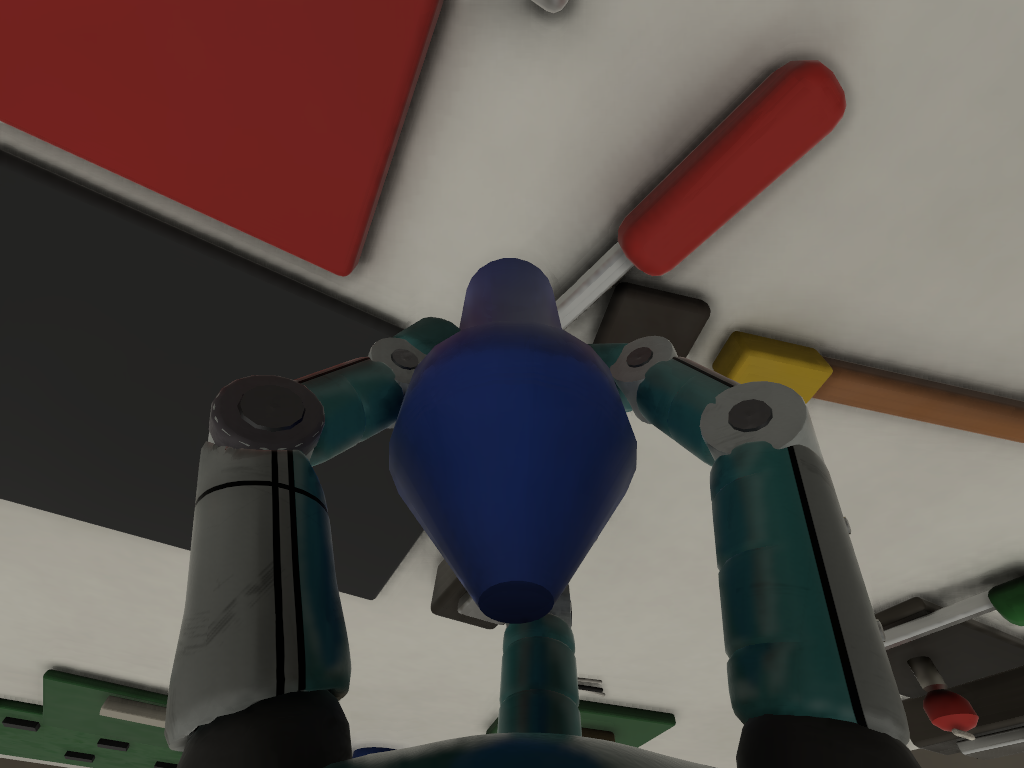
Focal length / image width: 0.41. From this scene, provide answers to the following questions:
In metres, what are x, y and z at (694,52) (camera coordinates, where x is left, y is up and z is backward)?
(-0.069, 0.125, -0.169)

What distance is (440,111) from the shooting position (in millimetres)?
185

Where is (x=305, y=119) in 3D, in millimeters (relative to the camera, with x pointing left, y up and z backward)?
(79, 101, -172)

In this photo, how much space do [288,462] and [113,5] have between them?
7.78 inches

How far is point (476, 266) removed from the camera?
0.226 meters

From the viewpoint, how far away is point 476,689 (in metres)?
0.585

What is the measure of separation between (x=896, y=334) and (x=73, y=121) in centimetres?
38.9

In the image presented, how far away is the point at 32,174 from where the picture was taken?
0.198 metres

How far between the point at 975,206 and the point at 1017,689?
0.573 meters

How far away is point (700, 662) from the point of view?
505mm

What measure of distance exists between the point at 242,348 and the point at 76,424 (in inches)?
5.83

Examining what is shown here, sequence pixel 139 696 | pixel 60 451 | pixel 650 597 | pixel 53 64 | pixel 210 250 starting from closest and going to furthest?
1. pixel 53 64
2. pixel 210 250
3. pixel 60 451
4. pixel 650 597
5. pixel 139 696

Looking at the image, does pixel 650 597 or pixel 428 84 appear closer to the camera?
pixel 428 84

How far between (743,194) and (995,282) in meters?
0.157

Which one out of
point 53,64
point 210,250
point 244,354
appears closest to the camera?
point 53,64

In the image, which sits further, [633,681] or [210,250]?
[633,681]

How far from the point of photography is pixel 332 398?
7.4 centimetres

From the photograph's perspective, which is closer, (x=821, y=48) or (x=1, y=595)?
(x=821, y=48)

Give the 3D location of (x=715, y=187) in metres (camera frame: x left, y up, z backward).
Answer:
(-0.077, 0.074, -0.170)

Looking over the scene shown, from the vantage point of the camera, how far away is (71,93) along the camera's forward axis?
0.170 meters

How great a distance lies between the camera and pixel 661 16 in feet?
0.536

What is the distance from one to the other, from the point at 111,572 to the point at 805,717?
0.588 metres

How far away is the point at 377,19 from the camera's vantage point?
15.3 cm
